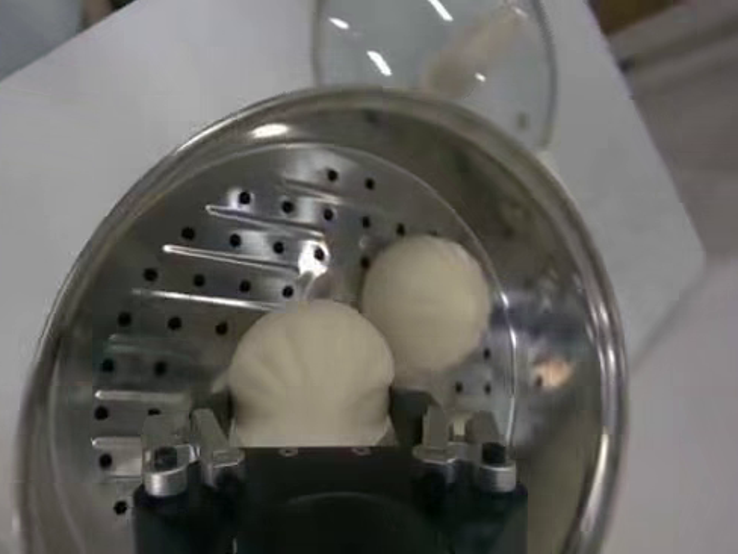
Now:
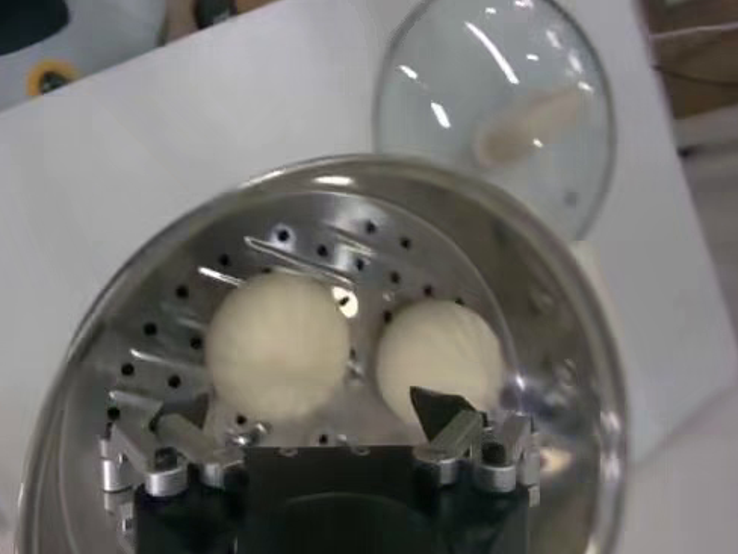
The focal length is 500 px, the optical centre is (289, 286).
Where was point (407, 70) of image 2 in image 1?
[337, 21]
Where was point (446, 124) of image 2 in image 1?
[388, 72]
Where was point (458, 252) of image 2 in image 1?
[424, 186]
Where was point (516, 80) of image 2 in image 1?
[450, 17]
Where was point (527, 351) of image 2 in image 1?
[507, 274]
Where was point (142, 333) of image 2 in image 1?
[117, 325]
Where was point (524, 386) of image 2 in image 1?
[510, 305]
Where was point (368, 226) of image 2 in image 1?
[329, 174]
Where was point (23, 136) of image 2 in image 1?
out of view
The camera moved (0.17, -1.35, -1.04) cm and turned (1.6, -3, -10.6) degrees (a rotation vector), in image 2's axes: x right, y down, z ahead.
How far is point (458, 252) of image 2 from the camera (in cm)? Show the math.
Same point in image 1: (424, 186)
Lens distortion: small
With the camera's turn undone = (424, 186) rotated by (-1.6, 3, 10.6) degrees = (467, 228)
Parallax in y = 228 - 252 = -24 px
Pixels from centre = 228 - 286 = -58 px
Depth = (focal length * move down - pixels from centre * move ahead) / parallax = (500 * (-1.35) - (-58) * (-1.04)) / (-24) = (-675 - 60.32) / (-24) = -735.32 / (-24) = 30.6 cm
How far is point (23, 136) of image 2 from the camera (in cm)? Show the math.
Same point in image 1: out of view, so can't triangulate
Depth by eye ~ 37.0 cm
